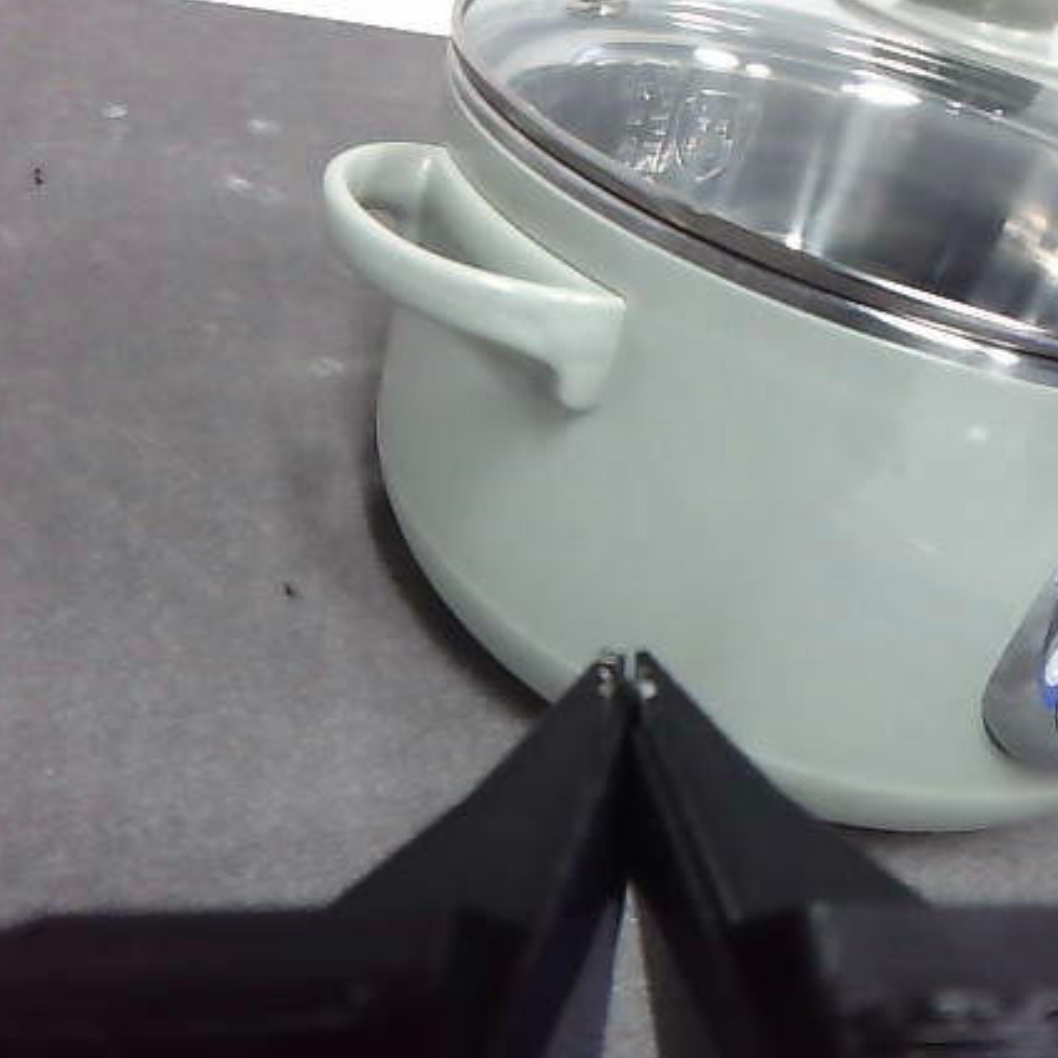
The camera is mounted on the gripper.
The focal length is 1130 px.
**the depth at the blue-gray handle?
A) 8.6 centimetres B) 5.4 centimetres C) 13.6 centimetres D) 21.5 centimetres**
D

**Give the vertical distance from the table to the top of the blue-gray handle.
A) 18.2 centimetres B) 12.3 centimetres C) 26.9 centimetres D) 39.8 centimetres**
B

